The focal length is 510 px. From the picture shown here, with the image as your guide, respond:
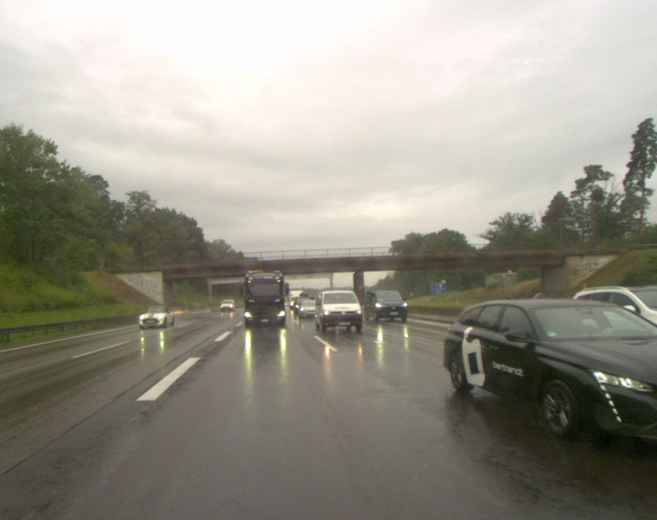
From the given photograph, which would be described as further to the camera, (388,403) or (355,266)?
(355,266)

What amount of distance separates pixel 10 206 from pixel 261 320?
2560cm

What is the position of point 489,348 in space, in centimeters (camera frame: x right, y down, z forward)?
(199, 113, 662)

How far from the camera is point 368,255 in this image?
61488 mm

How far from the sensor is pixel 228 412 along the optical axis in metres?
7.22

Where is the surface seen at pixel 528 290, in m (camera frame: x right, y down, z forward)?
(28.38, 4.70, 77.63)

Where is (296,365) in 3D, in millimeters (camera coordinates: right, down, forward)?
(-827, 2627, 12337)

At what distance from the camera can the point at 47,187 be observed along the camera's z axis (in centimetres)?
3966

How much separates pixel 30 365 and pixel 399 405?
10964mm

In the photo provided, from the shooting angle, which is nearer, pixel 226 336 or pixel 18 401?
pixel 18 401

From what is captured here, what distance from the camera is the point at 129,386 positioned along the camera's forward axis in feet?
31.0

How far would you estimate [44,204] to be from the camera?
39.1 metres

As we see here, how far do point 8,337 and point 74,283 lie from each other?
71.0ft

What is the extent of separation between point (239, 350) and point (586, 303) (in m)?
9.66

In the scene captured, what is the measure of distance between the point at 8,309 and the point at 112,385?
2062 cm

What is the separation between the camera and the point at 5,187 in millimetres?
35127

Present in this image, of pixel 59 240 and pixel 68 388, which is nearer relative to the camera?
pixel 68 388

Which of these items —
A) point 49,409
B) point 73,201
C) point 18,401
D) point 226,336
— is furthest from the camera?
point 73,201

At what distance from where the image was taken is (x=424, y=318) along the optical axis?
33.9 meters

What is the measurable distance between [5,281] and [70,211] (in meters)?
11.1

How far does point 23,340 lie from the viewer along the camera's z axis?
21.0 meters

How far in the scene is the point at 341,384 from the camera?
9.56 meters

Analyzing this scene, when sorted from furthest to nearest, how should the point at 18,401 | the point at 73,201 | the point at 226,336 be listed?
the point at 73,201, the point at 226,336, the point at 18,401
